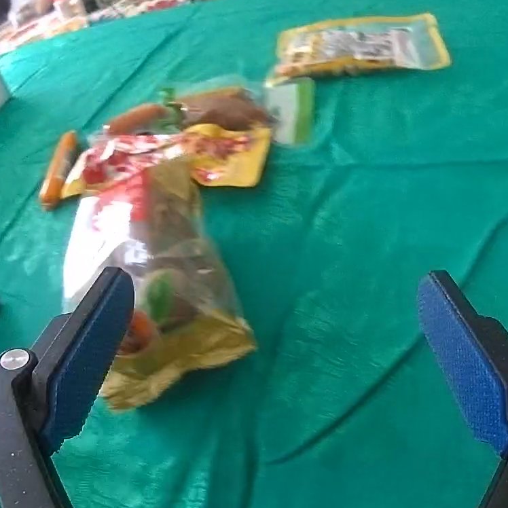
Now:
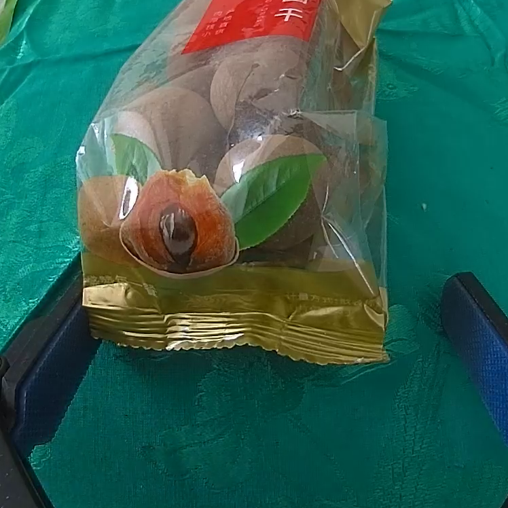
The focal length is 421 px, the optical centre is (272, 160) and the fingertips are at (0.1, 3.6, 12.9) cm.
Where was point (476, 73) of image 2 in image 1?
out of view
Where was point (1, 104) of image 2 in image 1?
[332, 195]
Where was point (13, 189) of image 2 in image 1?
[366, 263]
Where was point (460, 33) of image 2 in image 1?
out of view
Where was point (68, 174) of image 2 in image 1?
[416, 254]
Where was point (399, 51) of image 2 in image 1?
out of view
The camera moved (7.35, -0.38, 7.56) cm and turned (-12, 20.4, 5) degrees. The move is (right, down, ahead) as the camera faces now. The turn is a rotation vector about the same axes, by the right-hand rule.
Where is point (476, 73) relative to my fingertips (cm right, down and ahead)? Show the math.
In image 1: out of view, so can't triangulate
Depth ≈ 17.1 cm
Right of the camera ≈ 9.2 cm
Down from the camera ≈ -3.9 cm
From the fingertips = (right, down, depth) - fingertips = (9.2, -3.9, 17.1) - (0.1, 3.6, 12.9) = (9.1, -7.5, 4.2) cm
Between the fingers? no
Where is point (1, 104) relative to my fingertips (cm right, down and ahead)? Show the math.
In image 1: (332, 195)
Lens distortion: too large to triangulate
Depth ≈ 16.5 cm
Right of the camera ≈ -12.7 cm
Down from the camera ≈ -2.6 cm
From the fingertips = (right, down, depth) - fingertips = (-12.7, -2.6, 16.5) - (0.1, 3.6, 12.9) = (-12.8, -6.2, 3.6) cm
Between the fingers? no
